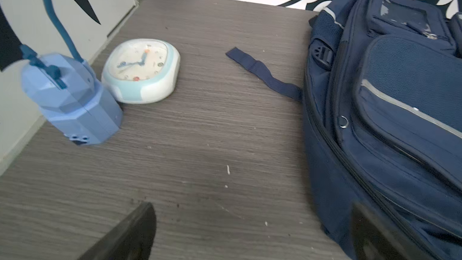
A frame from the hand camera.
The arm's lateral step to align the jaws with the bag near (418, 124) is 0.175 metres right.
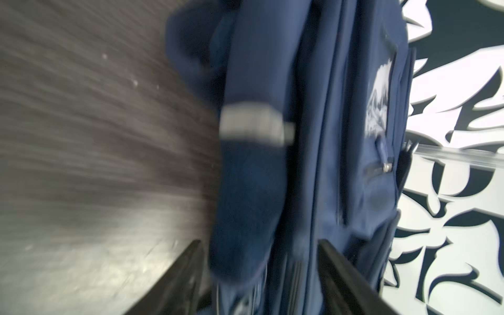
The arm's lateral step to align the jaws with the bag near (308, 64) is 0.028 metres right.
